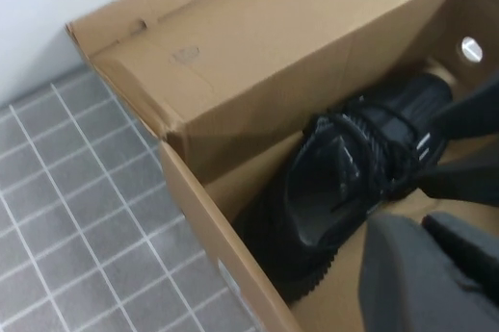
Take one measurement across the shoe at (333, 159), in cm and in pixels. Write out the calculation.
Actual size ≈ 8.4 cm
Edges: (304, 130), (378, 204)
Apparent size = √((378 − 304)² + (204 − 130)²) = 105 px
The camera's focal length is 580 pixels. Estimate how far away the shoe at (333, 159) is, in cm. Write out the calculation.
Depth = focal length × actual size ÷ apparent size = 580 × 8.4 ÷ 105 = 46.4 cm
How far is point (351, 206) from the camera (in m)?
0.467
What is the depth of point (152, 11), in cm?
62.7
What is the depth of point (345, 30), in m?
0.482
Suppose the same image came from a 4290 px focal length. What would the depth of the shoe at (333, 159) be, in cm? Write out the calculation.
Depth = focal length × actual size ÷ apparent size = 4290 × 8.4 ÷ 105 = 343.2 cm
